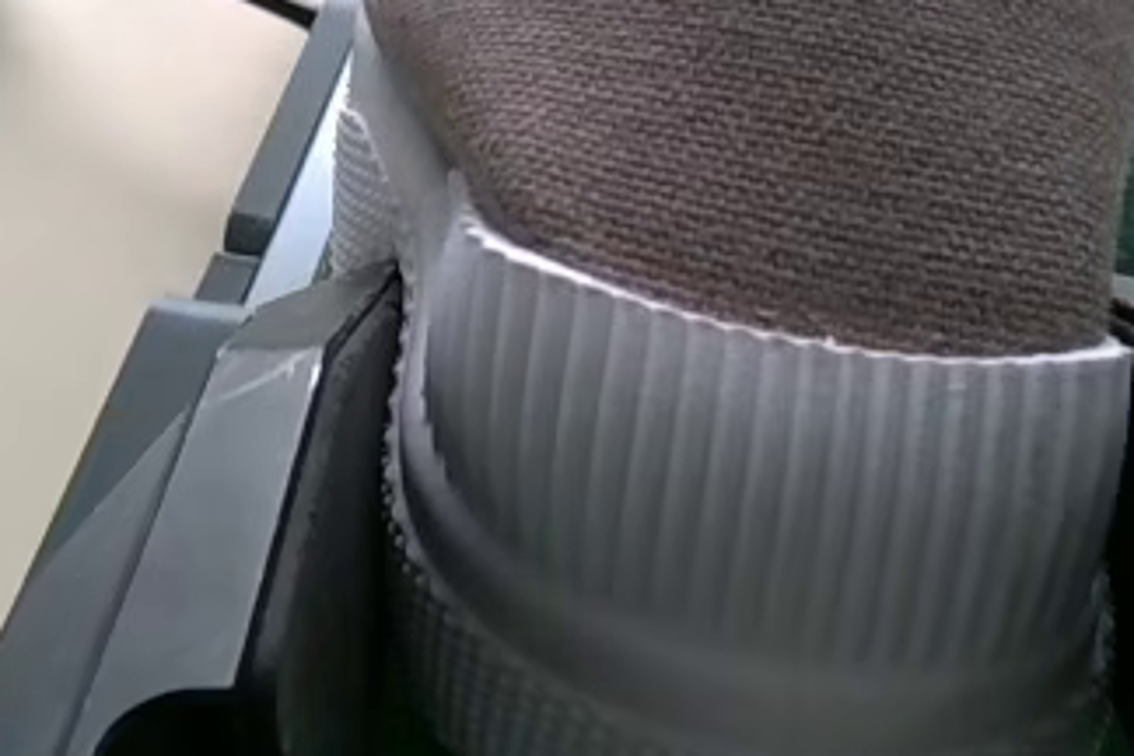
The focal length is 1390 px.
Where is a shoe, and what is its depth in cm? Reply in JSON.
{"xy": [757, 22], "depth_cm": 7.6}
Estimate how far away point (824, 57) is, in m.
0.076
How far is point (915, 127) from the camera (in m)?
0.075
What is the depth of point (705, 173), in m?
0.075
